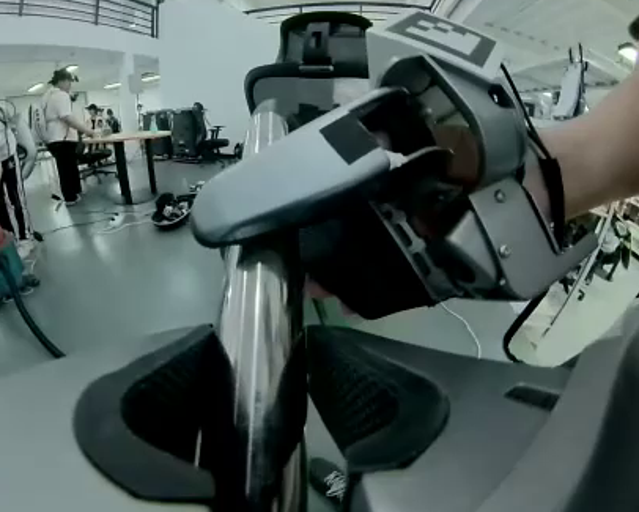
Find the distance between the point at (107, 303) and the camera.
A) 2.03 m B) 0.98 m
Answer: B
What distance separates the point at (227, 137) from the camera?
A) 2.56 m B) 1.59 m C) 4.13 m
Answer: C
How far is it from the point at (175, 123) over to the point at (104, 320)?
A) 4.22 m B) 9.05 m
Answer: A
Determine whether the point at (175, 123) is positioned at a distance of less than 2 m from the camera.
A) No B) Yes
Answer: A
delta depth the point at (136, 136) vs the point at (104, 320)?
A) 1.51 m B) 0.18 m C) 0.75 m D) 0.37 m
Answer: C
